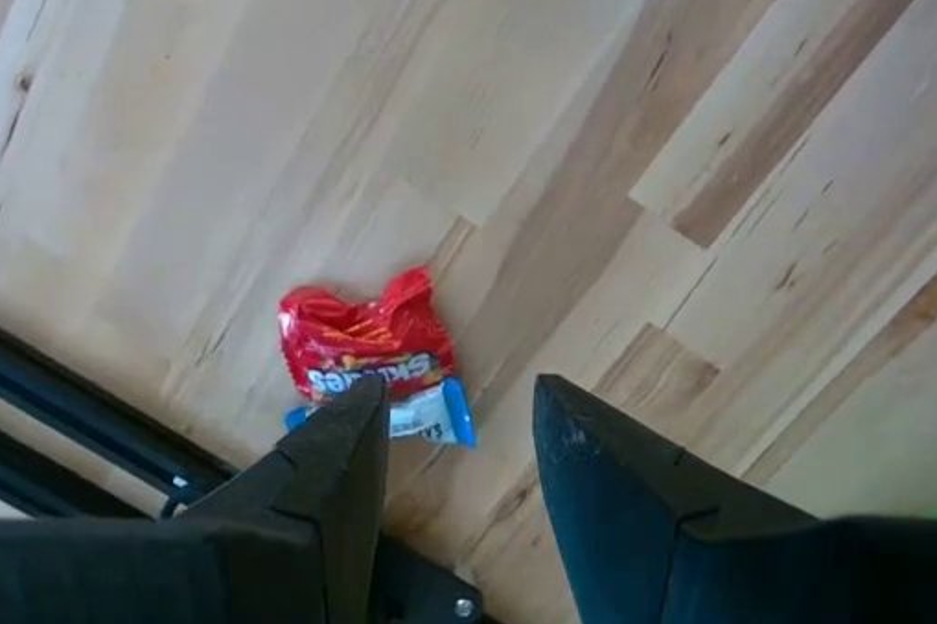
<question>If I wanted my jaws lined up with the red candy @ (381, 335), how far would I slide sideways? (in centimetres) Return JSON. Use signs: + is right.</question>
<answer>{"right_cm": -2.4}</answer>
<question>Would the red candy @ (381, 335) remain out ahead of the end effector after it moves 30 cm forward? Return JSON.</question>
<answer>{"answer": false}</answer>
